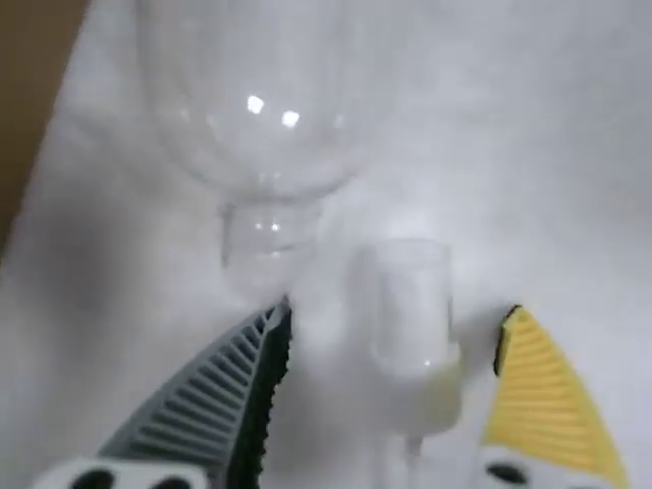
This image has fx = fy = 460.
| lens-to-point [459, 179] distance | 12.5 centimetres |
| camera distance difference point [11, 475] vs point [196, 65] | 3.5 centimetres |
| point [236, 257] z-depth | 12.8 centimetres |
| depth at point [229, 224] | 12.5 centimetres |
